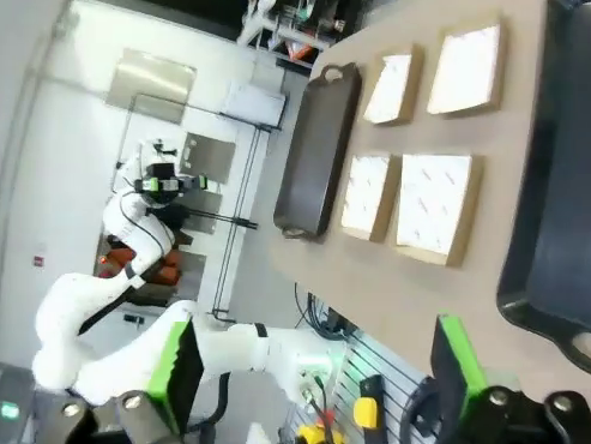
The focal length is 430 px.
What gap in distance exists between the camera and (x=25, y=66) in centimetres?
287.8

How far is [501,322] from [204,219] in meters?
3.88

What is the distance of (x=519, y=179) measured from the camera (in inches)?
17.61

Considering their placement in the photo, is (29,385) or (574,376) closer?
(574,376)

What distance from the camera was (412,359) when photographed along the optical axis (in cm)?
55.8

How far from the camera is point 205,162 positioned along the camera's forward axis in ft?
13.28

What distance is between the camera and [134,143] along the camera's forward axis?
374.8 cm

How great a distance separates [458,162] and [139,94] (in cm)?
373.4

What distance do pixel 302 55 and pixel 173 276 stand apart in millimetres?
2315

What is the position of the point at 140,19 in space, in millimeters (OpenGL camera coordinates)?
(-1449, 1862, -3565)

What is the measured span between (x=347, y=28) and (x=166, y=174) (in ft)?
8.21

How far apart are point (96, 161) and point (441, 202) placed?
3.73 meters

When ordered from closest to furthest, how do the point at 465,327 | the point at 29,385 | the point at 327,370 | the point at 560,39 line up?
the point at 560,39 → the point at 465,327 → the point at 327,370 → the point at 29,385

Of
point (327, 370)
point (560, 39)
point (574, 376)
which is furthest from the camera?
point (327, 370)

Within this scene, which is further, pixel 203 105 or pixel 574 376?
pixel 203 105

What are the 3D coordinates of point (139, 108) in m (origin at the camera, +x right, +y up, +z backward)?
(-1.432, 1.027, -3.719)

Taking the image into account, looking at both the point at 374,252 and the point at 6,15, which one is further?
the point at 6,15

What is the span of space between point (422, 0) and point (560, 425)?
2.566ft

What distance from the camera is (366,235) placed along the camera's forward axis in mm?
702

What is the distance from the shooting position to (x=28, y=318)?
3572mm

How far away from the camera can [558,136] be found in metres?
0.40

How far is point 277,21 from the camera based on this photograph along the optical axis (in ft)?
9.32

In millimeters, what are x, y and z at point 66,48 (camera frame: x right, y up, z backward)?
(-2091, 1550, -3352)
